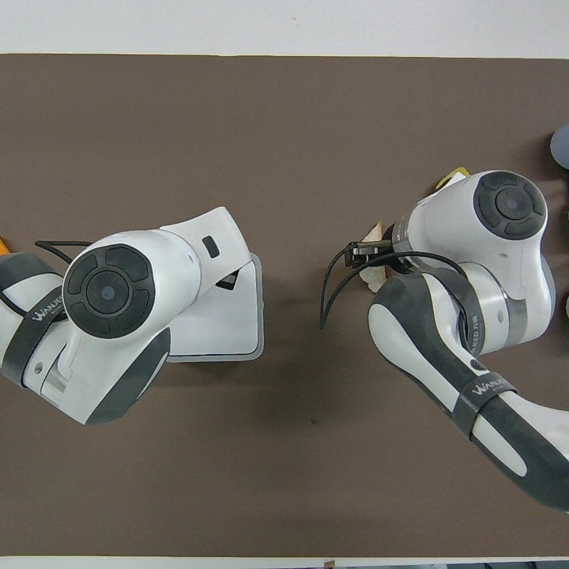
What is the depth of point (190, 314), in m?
0.73
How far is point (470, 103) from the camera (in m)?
0.89
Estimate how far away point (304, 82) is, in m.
0.89
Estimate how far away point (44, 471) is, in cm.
82.3
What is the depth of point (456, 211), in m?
0.52
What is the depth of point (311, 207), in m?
0.87
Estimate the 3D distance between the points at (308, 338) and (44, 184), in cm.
49.0
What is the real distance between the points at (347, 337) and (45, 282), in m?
0.53
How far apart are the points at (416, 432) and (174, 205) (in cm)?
52.0
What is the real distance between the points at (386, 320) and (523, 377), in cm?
45.1
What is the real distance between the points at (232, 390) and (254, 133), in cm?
41.4
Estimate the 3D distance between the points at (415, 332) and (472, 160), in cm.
50.3
